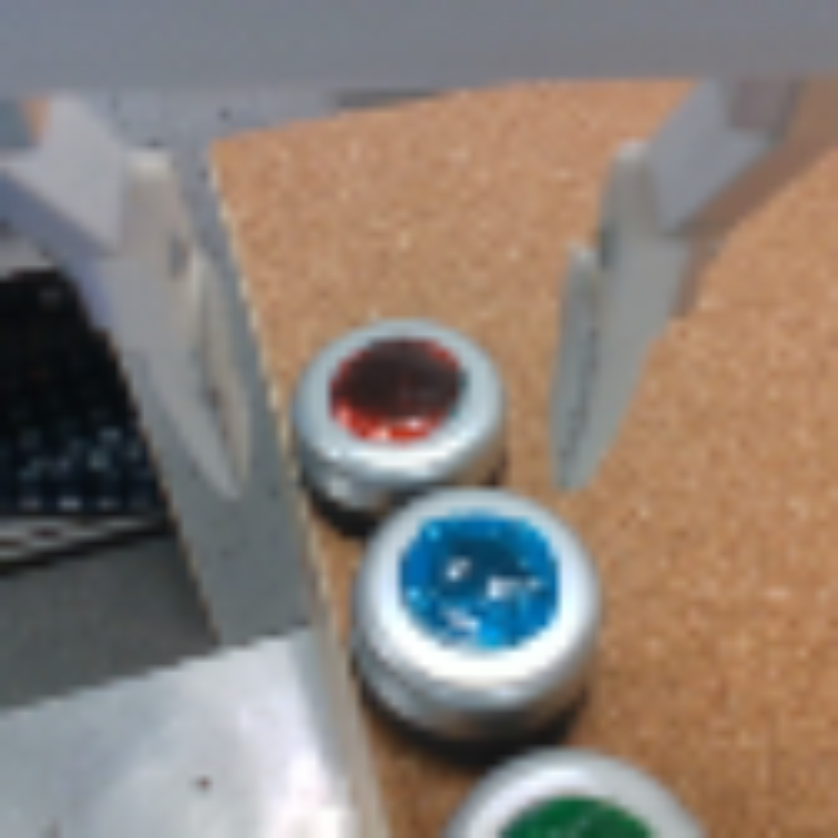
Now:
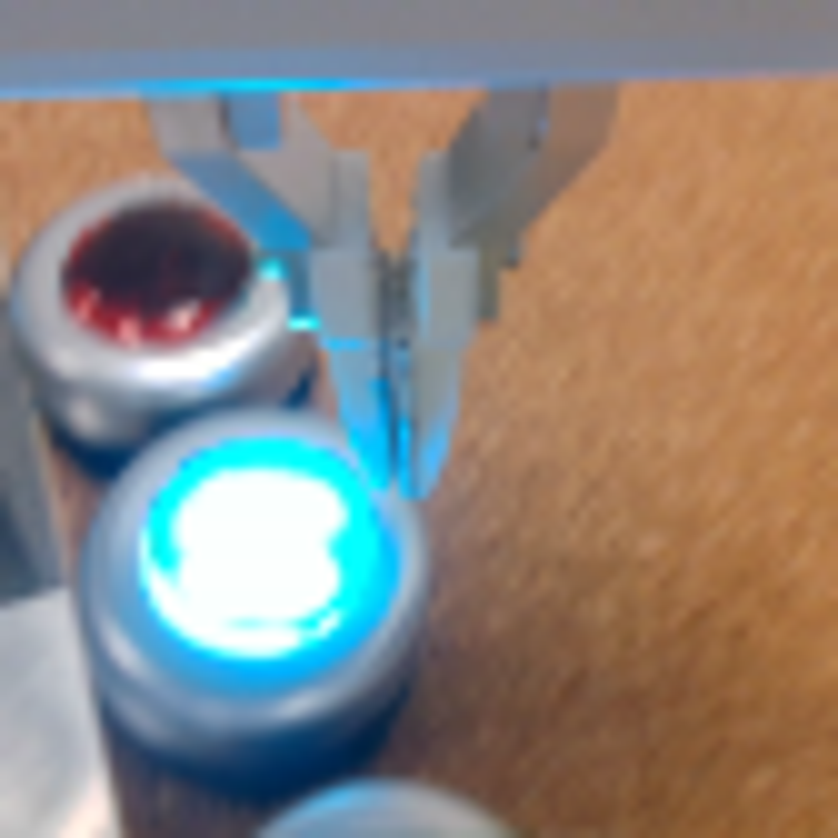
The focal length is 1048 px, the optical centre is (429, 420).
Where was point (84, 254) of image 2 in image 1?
[345, 377]
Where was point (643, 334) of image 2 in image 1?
[772, 425]
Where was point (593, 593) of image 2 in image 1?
[731, 630]
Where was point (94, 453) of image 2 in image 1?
[350, 519]
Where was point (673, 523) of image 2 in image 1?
[797, 576]
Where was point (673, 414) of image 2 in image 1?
[797, 489]
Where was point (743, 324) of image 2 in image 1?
out of view
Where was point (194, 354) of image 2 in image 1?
[423, 447]
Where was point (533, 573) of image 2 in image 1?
[682, 614]
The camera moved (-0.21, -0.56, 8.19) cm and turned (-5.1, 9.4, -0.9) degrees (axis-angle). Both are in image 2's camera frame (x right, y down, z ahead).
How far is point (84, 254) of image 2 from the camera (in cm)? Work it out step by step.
Match in image 1: (345, 377)
Lens distortion: small
Without the rotation = (345, 377) rotated by (5.1, -9.4, 0.9) degrees = (168, 278)
Shift in x = 168 − 84 = 84 px
Pixels from centre = 168 − 429 = -261 px
Depth = (focal length × move right − pixels from centre × move ahead) ÷ shift = (1048 × (-0.21) − (-261) × 8.19) ÷ 84 = (-220.08 − (-2137.59)) ÷ 84 = 1917.51 ÷ 84 = 22.8 cm
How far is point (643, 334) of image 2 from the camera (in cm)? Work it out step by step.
Match in image 1: (772, 425)
Lens distortion: small
Without the rotation = (772, 425) rotated by (5.1, -9.4, 0.9) degrees = (591, 337)
Shift in x = 591 − 643 = -52 px
Pixels from centre = 591 − 429 = 162 px
Depth = (focal length × move right − pixels from centre × move ahead) ÷ shift = (1048 × (-0.21) − 162 × 8.19) ÷ (-52) = (-220.08 − 1326.78) ÷ (-52) = -1546.86 ÷ (-52) = 29.7 cm
